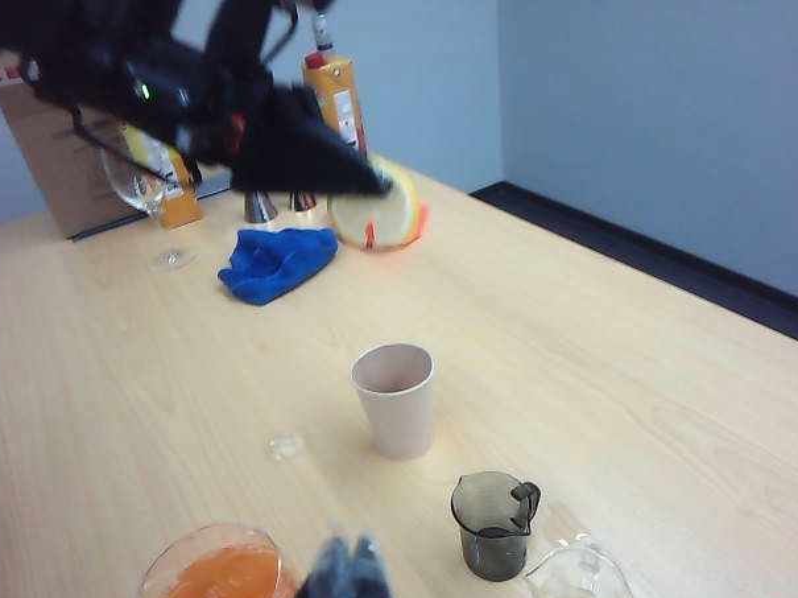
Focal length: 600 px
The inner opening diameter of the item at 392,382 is 2.6 inches.
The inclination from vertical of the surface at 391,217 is 13°.
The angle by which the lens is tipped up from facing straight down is 58°.
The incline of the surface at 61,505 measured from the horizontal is 0°.
